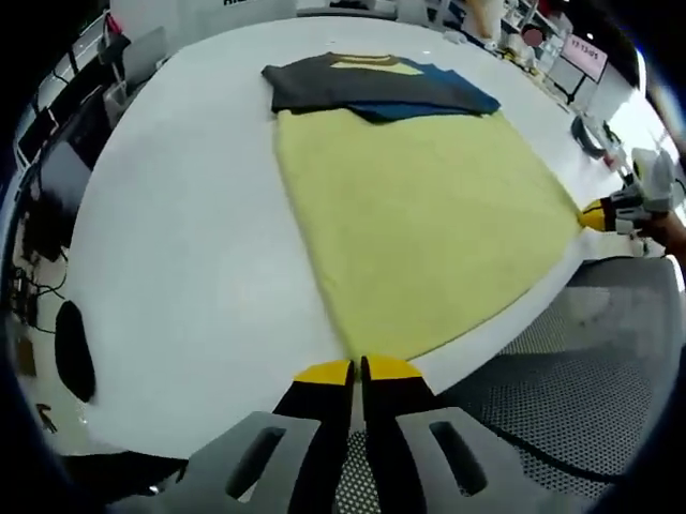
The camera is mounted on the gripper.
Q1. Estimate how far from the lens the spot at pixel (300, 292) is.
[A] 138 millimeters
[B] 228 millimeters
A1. [A]

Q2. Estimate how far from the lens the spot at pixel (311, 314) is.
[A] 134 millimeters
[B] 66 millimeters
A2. [A]

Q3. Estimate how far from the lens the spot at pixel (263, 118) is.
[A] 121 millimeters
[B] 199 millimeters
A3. [B]

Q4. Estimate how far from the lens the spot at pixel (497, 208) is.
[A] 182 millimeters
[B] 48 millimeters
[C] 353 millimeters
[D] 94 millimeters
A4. [A]

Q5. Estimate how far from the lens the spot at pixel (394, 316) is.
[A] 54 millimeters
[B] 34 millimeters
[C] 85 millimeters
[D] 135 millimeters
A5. [D]

